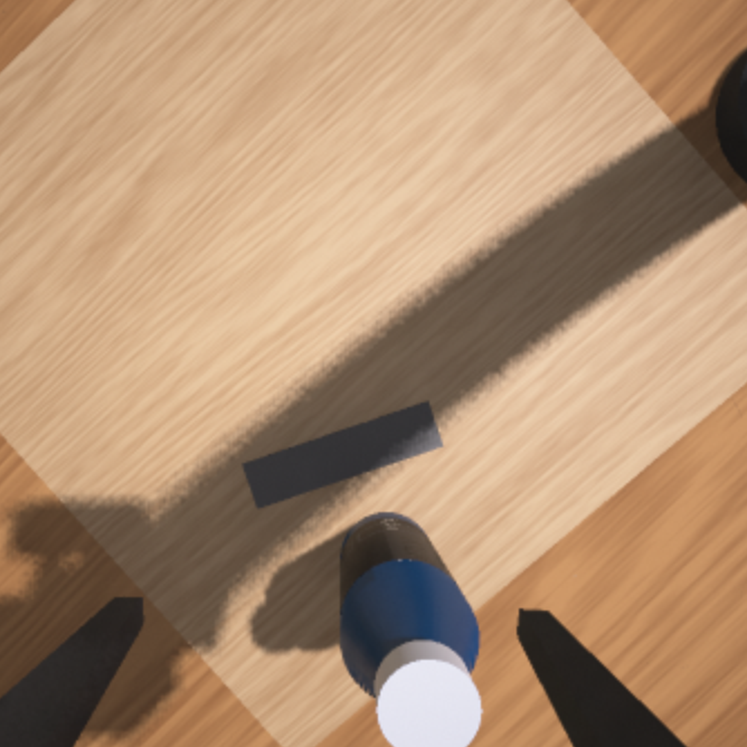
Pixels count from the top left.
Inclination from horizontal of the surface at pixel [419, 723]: 0°
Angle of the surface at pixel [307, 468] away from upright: 90°
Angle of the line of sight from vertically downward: 4°
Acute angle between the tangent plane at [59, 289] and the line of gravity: 90°
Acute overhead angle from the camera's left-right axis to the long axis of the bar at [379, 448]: 19°
